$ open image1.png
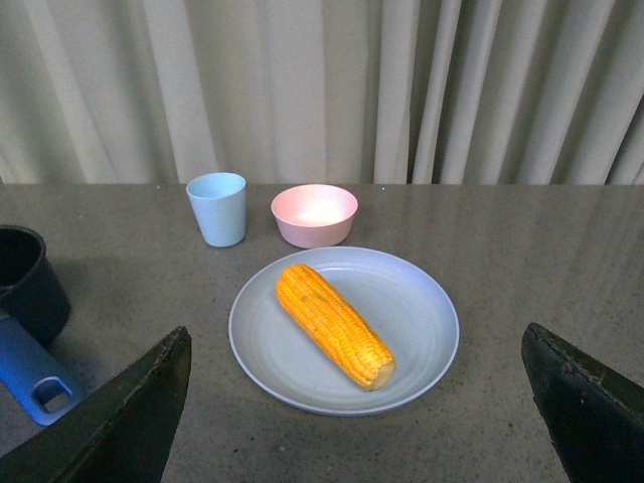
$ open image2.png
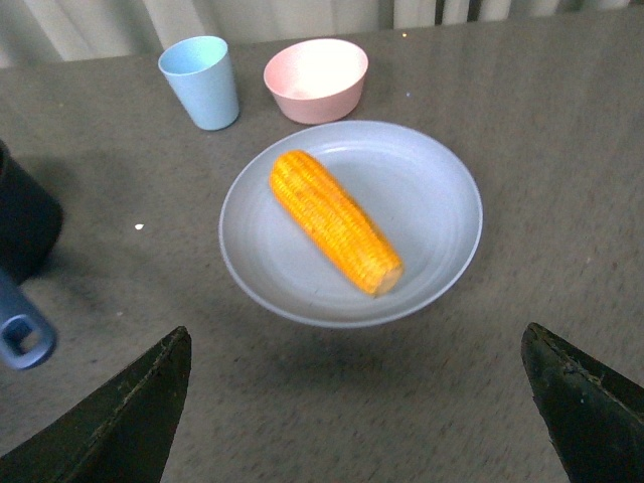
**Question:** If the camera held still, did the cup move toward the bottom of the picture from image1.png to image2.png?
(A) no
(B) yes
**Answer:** A

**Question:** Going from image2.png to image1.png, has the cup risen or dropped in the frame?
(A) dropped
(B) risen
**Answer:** A

